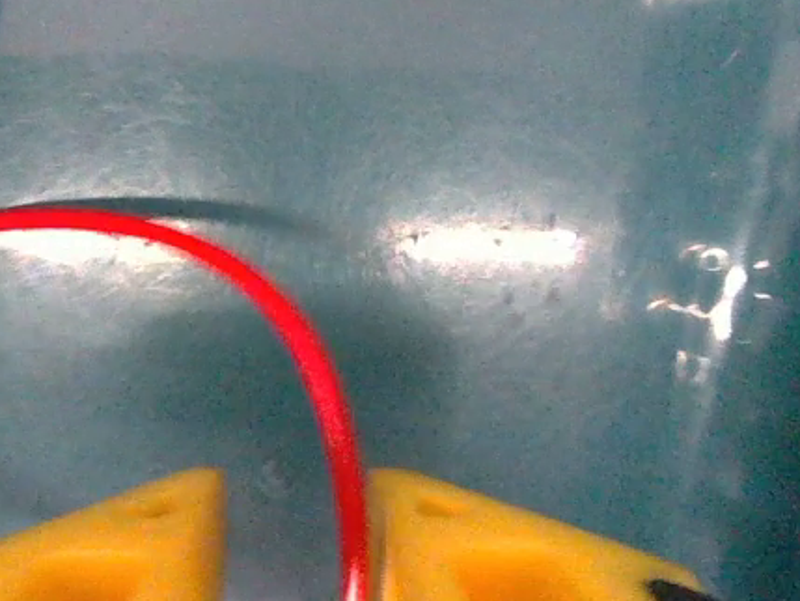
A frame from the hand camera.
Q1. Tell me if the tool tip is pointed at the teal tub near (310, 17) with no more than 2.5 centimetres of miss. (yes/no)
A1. No.

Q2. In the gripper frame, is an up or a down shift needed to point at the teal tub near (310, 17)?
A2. Up.

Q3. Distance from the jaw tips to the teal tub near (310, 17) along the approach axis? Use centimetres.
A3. 3.9 centimetres.

